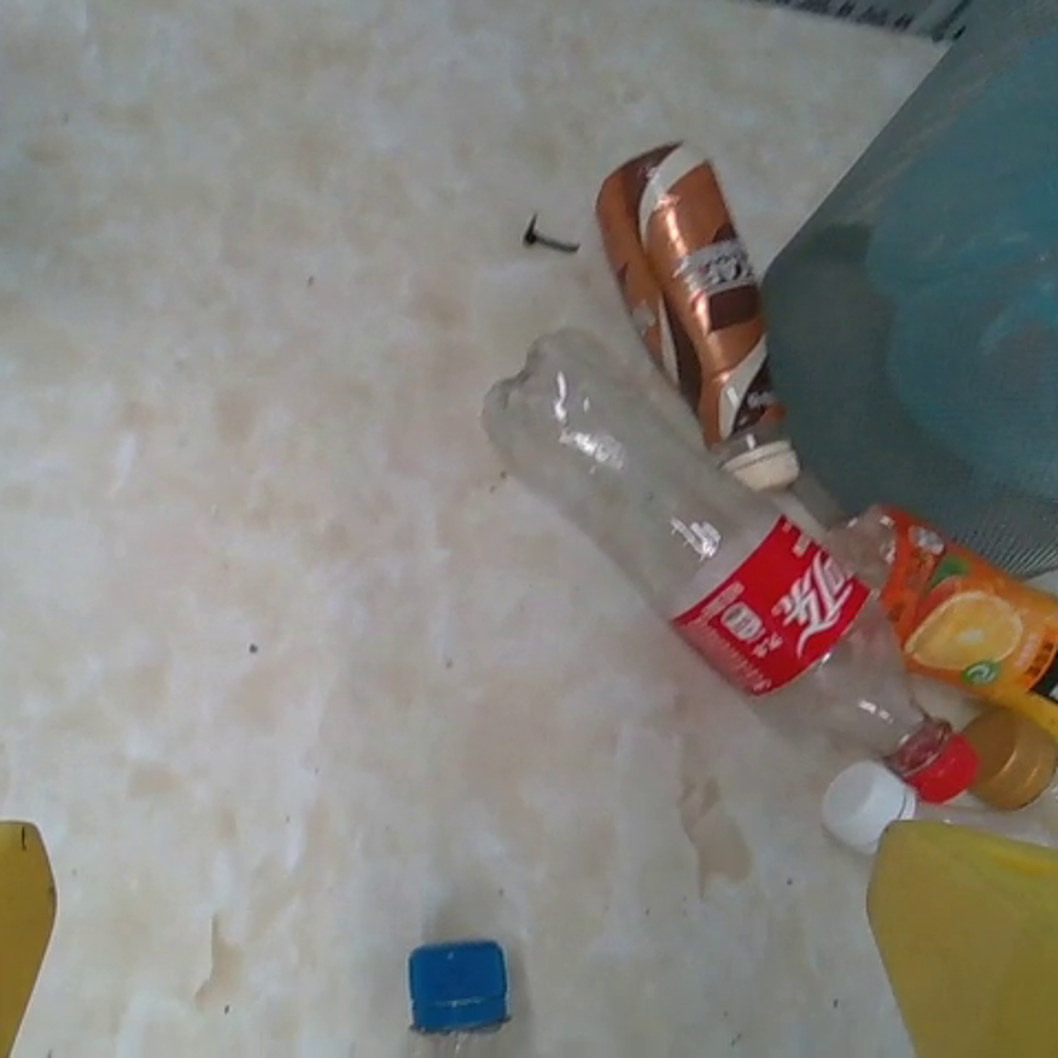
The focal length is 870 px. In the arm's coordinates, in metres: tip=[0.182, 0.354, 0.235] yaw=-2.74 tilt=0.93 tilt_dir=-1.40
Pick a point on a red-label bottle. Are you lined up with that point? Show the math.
Red-label bottle: pixel (724, 563)
Spot straight below the gripper: (262, 920)
Gap right in the picture ~ 0.155 m
Gap up in the picture ~ 0.123 m
Picture right, in the arm's axes = (cos(yaw), sin(yaw)) = (cos(-2.74), sin(-2.74)) = (-0.920, -0.391)
Picture up, in the arm's axes = (-sin(yaw), cos(yaw)) = (0.391, -0.920)
Move = gap right * picture right + gap up * picture up = 0.155 * (-0.920, -0.391) + 0.123 * (0.391, -0.920) = (-0.095, -0.174) m
Target = tip + move = (0.182, 0.354) + (-0.095, -0.174) = (0.087, 0.180) m
Distance to move = sqrt((-0.095)**2 + (-0.174)**2) = 0.198 m
Lined up (within 0.02 m)? 0.198 >= 0.02, so no
